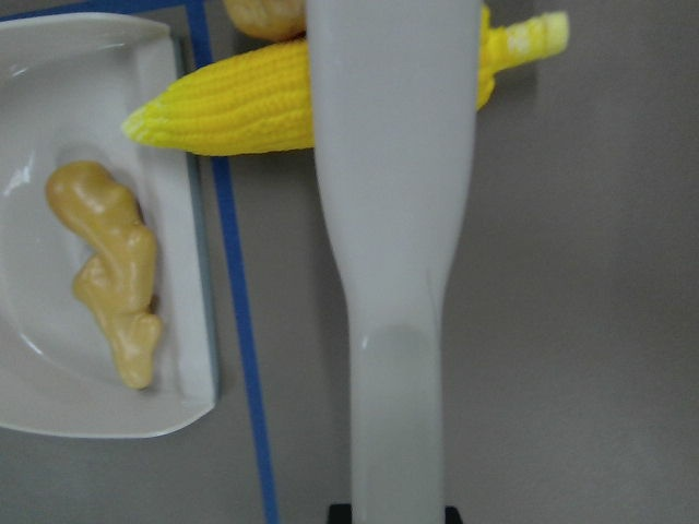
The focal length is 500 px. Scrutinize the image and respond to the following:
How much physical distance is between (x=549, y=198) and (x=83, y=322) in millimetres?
283

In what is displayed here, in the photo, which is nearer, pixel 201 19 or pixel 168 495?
pixel 201 19

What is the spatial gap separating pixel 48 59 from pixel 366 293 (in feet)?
0.86

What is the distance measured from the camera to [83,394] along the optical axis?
1.073ft

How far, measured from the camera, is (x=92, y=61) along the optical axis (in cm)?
27.0

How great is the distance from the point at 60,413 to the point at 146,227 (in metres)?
0.14

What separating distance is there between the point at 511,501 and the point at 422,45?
10.97 inches

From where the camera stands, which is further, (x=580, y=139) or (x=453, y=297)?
(x=453, y=297)

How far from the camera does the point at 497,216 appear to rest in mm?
255

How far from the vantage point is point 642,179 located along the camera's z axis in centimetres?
23.9

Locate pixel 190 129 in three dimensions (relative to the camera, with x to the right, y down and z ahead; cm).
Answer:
(-7.3, -5.9, 22.9)

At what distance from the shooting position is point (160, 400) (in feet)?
1.05

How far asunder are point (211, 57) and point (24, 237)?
164mm

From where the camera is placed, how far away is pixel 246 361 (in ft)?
1.00

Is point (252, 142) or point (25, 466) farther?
point (25, 466)

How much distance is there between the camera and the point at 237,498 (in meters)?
0.33

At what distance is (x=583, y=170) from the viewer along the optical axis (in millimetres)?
242

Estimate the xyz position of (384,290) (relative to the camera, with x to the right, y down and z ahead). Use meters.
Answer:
(0.008, 0.007, 0.112)

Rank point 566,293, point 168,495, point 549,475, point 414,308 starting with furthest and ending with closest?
point 168,495 → point 549,475 → point 566,293 → point 414,308

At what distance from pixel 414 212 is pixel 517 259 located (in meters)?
0.16

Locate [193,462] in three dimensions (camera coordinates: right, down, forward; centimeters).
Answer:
(-10.3, 13.3, 33.2)

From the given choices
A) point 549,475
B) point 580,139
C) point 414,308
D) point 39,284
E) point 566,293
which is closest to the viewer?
point 414,308

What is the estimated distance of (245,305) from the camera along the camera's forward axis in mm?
295
